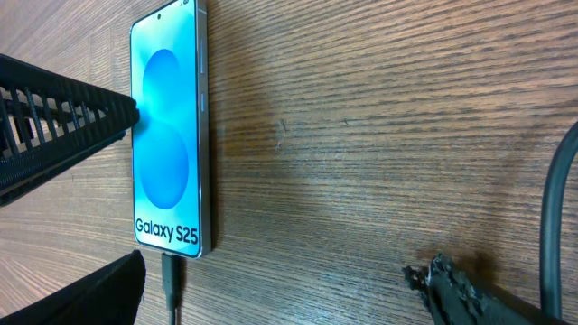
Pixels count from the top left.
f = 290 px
Prompt: How much does the wrist need to advance for the fingertips to be even with the phone (millimeters)? Digits only.
Response: 95

Prompt: On which side, left or right, of the fingers is the phone?
Response: left

Prompt: Given the wrist camera frame, should the end effector be moved up or down to point directly at the phone?
Response: up

